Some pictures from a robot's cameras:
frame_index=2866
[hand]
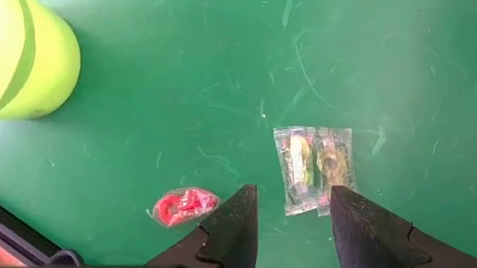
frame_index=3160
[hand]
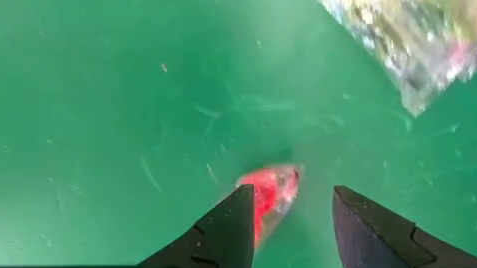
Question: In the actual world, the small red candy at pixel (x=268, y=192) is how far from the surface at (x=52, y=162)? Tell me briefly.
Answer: Around 10.1 cm, point to point.

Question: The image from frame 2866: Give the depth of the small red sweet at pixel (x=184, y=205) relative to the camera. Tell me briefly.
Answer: Maybe 28.9 cm.

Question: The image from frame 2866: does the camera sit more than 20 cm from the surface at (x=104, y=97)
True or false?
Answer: True

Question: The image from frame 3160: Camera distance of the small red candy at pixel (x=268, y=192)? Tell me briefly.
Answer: 14.9 cm or so.

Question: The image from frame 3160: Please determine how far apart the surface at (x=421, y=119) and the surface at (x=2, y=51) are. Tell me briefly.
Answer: 19.2 cm or so.

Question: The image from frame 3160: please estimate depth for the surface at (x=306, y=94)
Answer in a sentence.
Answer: It's 15.2 cm away.

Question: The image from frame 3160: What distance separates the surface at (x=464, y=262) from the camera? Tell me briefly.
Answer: Approximately 5.5 cm.

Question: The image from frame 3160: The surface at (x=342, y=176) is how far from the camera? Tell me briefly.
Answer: Maybe 16.5 cm.

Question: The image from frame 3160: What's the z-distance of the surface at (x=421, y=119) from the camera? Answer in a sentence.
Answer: Its depth is about 15.8 cm.

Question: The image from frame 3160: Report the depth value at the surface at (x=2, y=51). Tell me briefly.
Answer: Approximately 14.1 cm.

